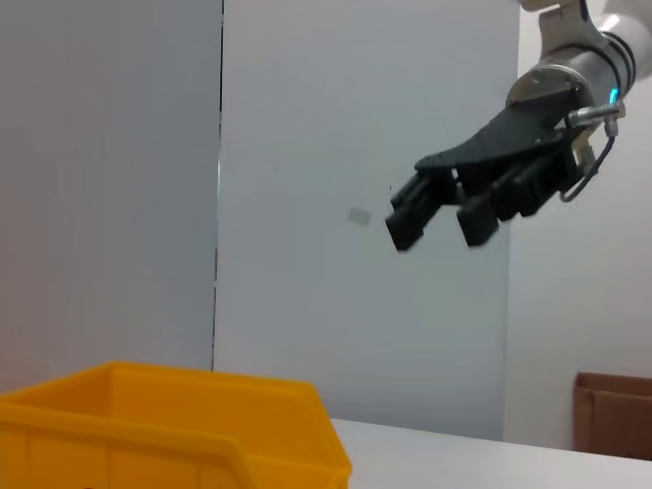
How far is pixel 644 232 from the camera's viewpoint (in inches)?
91.84

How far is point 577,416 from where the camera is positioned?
2419mm

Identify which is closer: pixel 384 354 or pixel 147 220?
pixel 147 220

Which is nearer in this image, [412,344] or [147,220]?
[147,220]

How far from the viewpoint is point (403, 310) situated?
837 millimetres

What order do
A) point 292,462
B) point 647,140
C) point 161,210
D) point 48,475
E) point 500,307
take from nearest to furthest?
point 48,475 → point 292,462 → point 161,210 → point 500,307 → point 647,140

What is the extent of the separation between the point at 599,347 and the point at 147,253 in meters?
2.153

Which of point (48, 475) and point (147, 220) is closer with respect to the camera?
point (48, 475)

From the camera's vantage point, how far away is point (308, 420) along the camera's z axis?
1.560 ft

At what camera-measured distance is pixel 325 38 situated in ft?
2.722

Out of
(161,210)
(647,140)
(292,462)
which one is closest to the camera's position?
(292,462)

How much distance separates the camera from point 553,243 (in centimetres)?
238.7

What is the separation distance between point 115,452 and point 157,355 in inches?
14.10

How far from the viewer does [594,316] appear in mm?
2395

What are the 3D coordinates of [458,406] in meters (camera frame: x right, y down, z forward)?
(0.186, 0.213, 0.833)

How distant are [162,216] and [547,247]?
196.9cm

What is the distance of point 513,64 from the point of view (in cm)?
80.1

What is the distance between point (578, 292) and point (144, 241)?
207.8cm

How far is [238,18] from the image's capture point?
846mm

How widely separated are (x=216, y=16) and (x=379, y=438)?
58.3 cm

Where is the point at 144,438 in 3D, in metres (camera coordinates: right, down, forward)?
(-0.104, 0.114, 0.372)

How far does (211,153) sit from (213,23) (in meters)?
0.171

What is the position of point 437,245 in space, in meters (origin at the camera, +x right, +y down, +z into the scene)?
(0.157, -0.003, 0.826)
